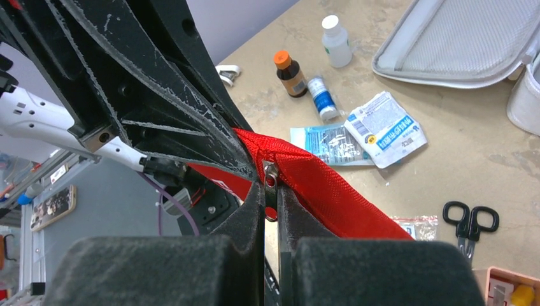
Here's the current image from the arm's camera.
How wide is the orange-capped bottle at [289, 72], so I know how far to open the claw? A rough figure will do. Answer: Best guess: 39 mm.
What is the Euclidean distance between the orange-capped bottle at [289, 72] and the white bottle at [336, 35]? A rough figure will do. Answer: Best guess: 102 mm.
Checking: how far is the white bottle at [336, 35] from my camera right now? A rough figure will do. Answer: Somewhere near 477 mm.
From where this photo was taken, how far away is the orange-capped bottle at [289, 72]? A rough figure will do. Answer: The orange-capped bottle at [289, 72] sits about 498 mm away.
